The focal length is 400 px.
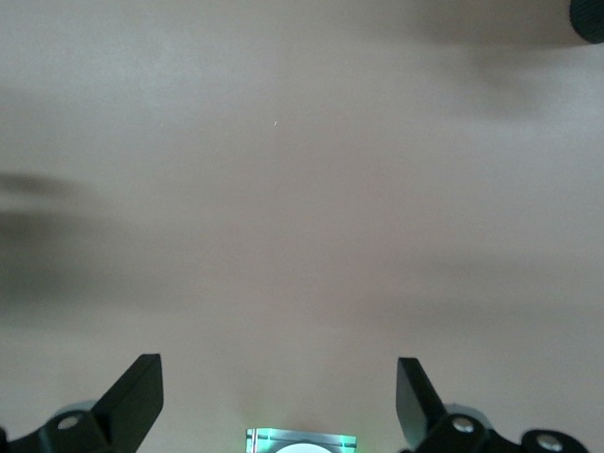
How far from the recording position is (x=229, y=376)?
69.7 centimetres

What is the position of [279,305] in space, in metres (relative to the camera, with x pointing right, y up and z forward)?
(-0.036, -0.131, 0.664)

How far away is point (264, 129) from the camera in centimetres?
60.3

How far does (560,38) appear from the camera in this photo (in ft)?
1.828

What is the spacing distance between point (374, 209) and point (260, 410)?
1.335 feet

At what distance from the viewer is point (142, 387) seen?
13.3cm

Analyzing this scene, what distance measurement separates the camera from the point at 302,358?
68.3 cm

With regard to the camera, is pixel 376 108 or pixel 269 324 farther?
pixel 269 324

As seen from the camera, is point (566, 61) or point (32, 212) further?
point (32, 212)

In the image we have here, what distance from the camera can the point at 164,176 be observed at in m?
0.625

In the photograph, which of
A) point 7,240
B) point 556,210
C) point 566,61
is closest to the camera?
point 566,61

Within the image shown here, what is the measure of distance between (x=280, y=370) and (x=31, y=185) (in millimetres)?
505

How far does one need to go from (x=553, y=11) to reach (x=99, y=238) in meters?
0.763

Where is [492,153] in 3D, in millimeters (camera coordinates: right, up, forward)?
(289, 110, 596)

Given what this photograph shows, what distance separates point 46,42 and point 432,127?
587mm

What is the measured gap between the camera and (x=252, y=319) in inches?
26.42

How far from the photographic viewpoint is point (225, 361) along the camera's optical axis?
0.691 meters

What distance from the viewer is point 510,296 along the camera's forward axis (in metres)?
0.644

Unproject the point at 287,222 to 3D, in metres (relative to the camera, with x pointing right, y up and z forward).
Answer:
(-0.023, 0.006, 0.633)

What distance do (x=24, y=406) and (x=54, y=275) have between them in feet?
0.868

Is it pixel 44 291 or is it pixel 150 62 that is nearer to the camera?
pixel 150 62

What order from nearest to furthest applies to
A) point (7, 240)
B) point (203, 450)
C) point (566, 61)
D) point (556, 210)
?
1. point (566, 61)
2. point (556, 210)
3. point (7, 240)
4. point (203, 450)

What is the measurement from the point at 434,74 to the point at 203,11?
347 millimetres
